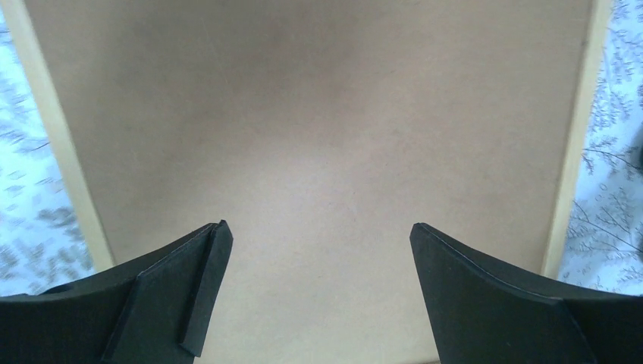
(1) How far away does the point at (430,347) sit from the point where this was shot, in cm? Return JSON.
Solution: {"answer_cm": 34.4}
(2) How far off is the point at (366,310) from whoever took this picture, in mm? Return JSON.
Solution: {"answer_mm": 315}
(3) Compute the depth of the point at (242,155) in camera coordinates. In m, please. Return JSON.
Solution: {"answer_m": 0.253}
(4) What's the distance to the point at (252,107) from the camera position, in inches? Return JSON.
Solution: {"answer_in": 9.5}
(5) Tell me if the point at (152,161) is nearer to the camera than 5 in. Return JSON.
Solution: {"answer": false}
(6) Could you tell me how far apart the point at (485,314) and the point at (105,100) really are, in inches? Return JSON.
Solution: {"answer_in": 10.3}
